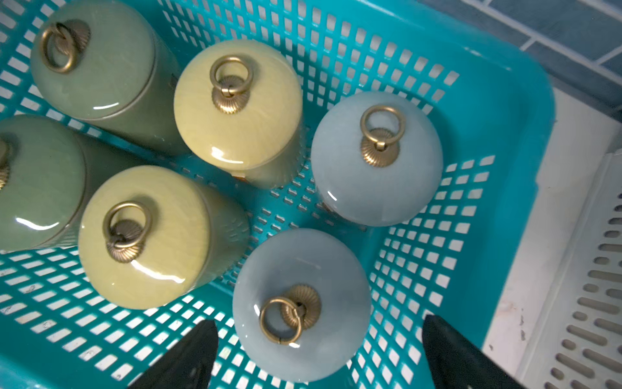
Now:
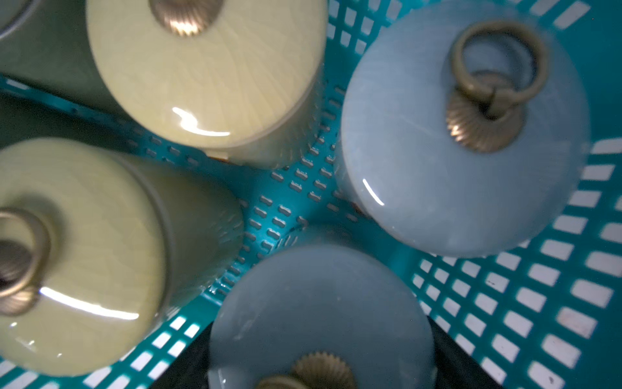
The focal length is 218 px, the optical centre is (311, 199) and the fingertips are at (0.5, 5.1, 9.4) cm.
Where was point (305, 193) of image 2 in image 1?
[295, 205]
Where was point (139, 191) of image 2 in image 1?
[196, 193]
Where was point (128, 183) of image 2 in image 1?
[191, 189]
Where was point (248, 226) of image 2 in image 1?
[253, 231]
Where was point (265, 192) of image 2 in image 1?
[265, 206]
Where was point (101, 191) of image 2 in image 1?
[178, 192]
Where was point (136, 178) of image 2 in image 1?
[194, 186]
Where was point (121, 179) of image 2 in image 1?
[187, 186]
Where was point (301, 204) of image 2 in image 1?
[292, 214]
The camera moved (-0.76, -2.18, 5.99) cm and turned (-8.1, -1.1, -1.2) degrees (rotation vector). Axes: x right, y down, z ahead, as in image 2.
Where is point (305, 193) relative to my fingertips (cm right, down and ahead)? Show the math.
Same point in image 1: (295, 205)
Lens distortion: small
Without the rotation = (295, 205) rotated by (8.1, 1.1, 1.2) degrees = (299, 174)
Parallax in y = 174 − 193 = -19 px
Pixels from centre = 174 − 199 = -25 px
Depth = (focal length × move down − pixels from centre × move ahead) ÷ parallax = (218 × (-2.18) − (-25) × 5.99) ÷ (-19) = (-475.24 − (-149.75)) ÷ (-19) = -325.49 ÷ (-19) = 17.1 cm
Right of the camera = (x − centre x) × depth ÷ focal length = (305 − 311) × 17.1 ÷ 218 = -0.5 cm
Down from the camera = (y − centre y) × depth ÷ focal length = (193 − 199) × 17.1 ÷ 218 = -0.5 cm
Offset = (right, down, depth) − fingertips = (-0.5, -0.5, 17.1) − (0.5, 5.1, 9.4) = (-1.0, -5.6, 7.7) cm
Would the fingertips close on that exact spot? no
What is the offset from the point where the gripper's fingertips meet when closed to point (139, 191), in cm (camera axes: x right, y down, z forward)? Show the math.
Same point in image 1: (196, 193)
Lens distortion: small
Without the rotation = (196, 193) rotated by (8.1, 1.1, 1.2) degrees = (200, 160)
Parallax in x = 200 − 139 = 61 px
Pixels from centre = 200 − 311 = -111 px
Depth = (focal length × move right − pixels from centre × move ahead) ÷ parallax = (218 × (-0.76) − (-111) × 5.99) ÷ 61 = (-165.68 − (-664.89)) ÷ 61 = 499.21 ÷ 61 = 8.2 cm
Right of the camera = (x − centre x) × depth ÷ focal length = (139 − 311) × 8.2 ÷ 218 = -6.5 cm
Down from the camera = (y − centre y) × depth ÷ focal length = (191 − 199) × 8.2 ÷ 218 = -0.3 cm
Offset = (right, down, depth) − fingertips = (-6.5, -0.3, 8.2) − (0.5, 5.1, 9.4) = (-7.0, -5.4, -1.2) cm
Would the fingertips close on that exact spot? no
